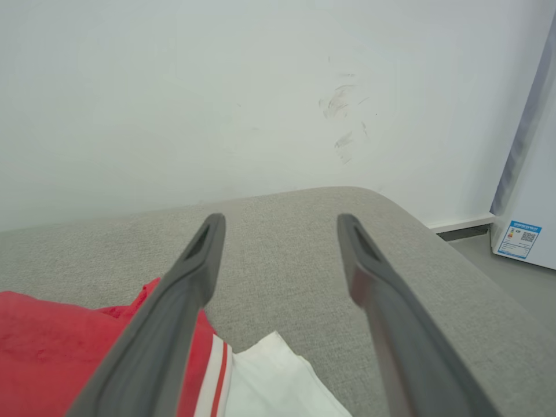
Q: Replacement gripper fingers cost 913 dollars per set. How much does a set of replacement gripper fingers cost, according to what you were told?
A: A set of replacement gripper fingers costs 913 dollars.
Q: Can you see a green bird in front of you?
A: No, there is no green bird in view.
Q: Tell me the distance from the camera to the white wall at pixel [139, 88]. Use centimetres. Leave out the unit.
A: 52.2
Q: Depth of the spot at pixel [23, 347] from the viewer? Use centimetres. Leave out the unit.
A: 20.5
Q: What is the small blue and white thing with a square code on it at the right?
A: A printed label.
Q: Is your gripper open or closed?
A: My gripper is open.
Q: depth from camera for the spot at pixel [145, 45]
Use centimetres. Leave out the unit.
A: 49.3
